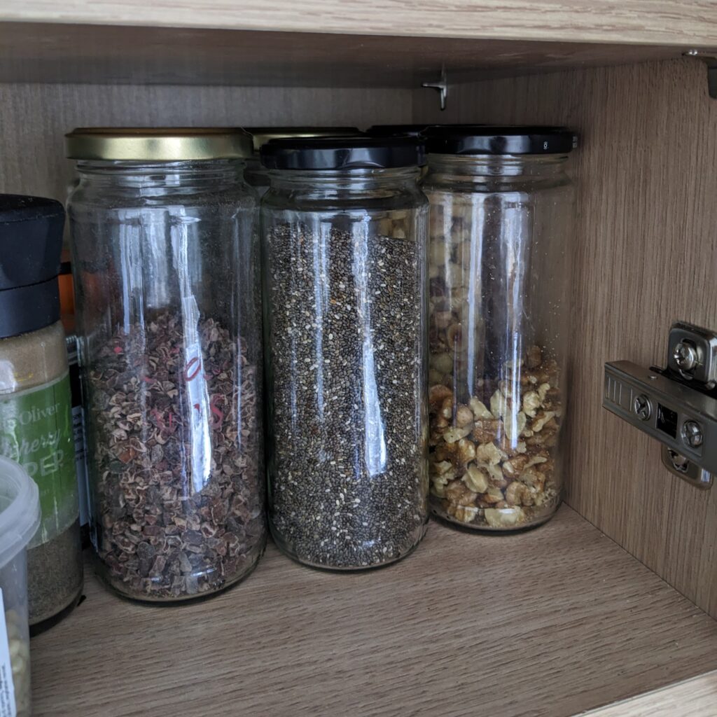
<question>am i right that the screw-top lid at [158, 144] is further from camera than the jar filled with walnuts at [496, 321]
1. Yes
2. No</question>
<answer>2. No</answer>
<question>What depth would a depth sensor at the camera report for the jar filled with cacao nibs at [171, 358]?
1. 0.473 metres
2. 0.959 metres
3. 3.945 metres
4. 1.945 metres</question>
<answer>1. 0.473 metres</answer>
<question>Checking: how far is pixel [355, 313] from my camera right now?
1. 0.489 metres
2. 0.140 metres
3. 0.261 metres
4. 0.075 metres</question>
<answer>1. 0.489 metres</answer>
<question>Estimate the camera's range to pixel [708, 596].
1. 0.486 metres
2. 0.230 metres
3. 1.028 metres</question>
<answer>1. 0.486 metres</answer>
